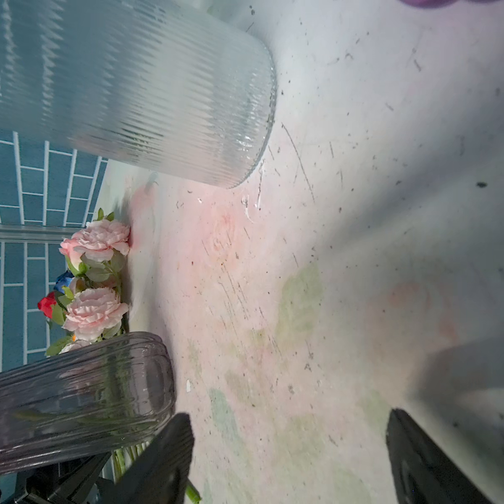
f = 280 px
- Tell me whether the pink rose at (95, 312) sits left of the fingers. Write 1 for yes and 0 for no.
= 1
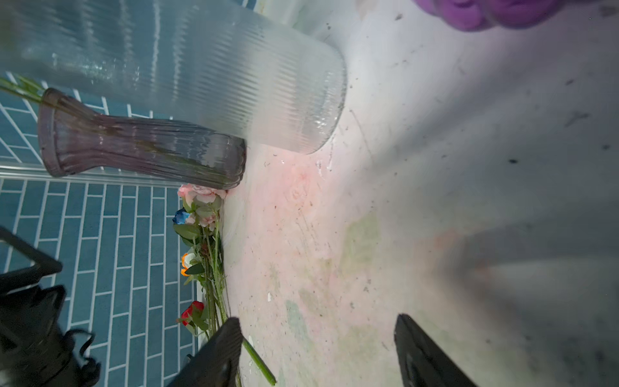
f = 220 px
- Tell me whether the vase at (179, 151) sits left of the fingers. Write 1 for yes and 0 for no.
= 1
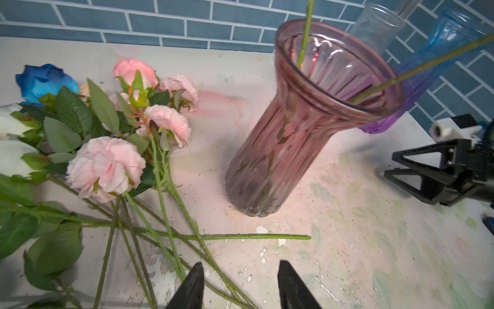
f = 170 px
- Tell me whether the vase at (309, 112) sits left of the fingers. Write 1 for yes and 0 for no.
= 0
